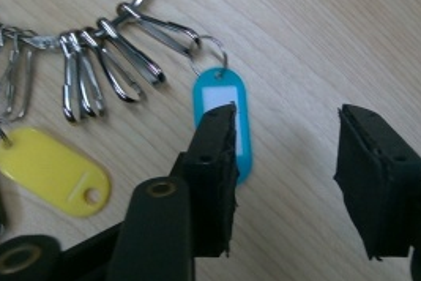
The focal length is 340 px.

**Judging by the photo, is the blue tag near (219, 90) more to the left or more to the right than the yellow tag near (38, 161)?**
right

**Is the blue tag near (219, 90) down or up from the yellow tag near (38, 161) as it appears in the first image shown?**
up

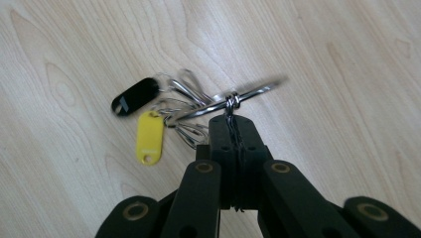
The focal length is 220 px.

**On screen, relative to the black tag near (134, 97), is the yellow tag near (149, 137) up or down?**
down

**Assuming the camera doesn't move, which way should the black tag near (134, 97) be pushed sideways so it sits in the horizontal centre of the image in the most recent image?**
right

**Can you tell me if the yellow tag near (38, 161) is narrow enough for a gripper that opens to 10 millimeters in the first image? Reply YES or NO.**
NO

